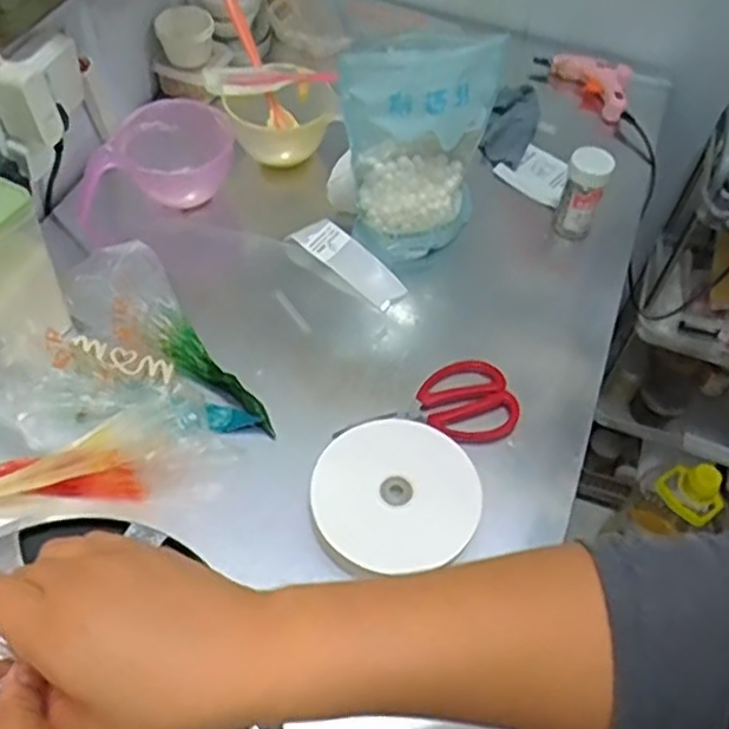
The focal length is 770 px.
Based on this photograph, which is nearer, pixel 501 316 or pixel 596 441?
pixel 501 316

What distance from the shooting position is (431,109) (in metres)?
0.709

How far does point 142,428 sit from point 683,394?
1.034 meters

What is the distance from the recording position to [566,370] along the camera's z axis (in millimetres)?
1314

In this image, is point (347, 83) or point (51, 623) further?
point (347, 83)

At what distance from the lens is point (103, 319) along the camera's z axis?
72.7 centimetres

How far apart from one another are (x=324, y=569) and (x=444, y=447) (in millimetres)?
141

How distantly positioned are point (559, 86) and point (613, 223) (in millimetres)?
206

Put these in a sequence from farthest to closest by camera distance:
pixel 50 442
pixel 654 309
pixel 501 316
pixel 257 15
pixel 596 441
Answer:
pixel 596 441 > pixel 501 316 > pixel 654 309 > pixel 257 15 > pixel 50 442

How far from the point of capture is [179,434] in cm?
62.5

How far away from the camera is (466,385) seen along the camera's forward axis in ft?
2.351

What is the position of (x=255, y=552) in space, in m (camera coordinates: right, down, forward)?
(-0.090, 0.155, 0.634)

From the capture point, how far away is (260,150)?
909 millimetres

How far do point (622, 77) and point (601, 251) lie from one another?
0.235 m

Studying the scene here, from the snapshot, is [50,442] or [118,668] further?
[50,442]

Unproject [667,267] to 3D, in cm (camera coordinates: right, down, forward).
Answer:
(47.8, -15.4, 121.6)

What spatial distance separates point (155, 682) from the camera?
297 millimetres

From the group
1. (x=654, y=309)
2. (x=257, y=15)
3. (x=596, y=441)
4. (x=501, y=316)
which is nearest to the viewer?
(x=257, y=15)

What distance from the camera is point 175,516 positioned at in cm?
62.3

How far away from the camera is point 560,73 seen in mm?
1068

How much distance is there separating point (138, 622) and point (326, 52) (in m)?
0.952

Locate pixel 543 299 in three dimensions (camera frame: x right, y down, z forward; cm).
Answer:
(28.7, -10.5, 123.7)
